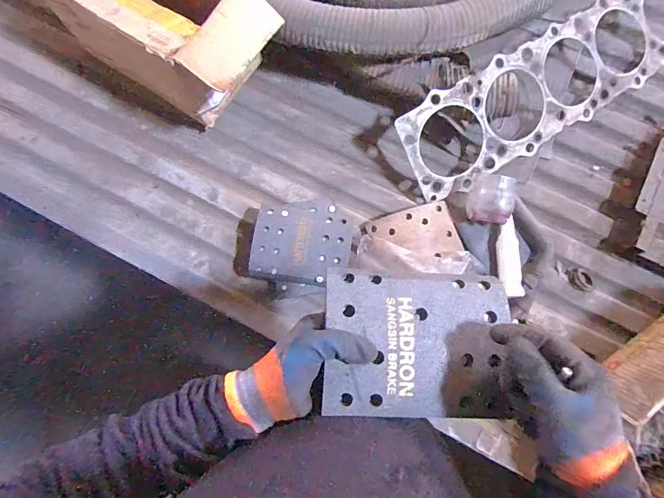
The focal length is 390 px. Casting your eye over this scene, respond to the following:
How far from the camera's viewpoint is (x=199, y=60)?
699mm

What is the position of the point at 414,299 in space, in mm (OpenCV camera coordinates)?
(87, 53, 411)

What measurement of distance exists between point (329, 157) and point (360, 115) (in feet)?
0.405

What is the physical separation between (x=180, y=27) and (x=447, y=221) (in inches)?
25.49

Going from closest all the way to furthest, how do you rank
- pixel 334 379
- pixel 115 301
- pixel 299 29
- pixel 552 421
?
pixel 552 421
pixel 334 379
pixel 115 301
pixel 299 29

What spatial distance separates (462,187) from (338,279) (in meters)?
0.553

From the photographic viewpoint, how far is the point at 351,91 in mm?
913

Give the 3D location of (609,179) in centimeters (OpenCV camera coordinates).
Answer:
(63.7, -16.1, 89.2)

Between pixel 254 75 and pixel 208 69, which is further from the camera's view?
pixel 254 75

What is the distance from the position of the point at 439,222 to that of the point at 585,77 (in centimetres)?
54.7

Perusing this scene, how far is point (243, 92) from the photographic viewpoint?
2.986 feet

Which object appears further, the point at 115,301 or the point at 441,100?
the point at 441,100

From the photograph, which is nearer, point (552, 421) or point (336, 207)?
point (552, 421)

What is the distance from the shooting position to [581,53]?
938 millimetres

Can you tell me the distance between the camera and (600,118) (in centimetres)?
90.2

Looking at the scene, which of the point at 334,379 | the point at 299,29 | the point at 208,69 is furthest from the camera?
the point at 299,29

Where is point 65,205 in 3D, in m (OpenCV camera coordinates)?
(-0.650, -0.105, 0.947)

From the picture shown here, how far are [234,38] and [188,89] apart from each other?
186 mm

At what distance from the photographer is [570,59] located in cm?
94.7

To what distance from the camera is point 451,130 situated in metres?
0.896

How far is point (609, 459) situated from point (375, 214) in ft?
2.074

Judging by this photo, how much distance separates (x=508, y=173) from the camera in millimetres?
862

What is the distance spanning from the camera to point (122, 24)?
72.2cm
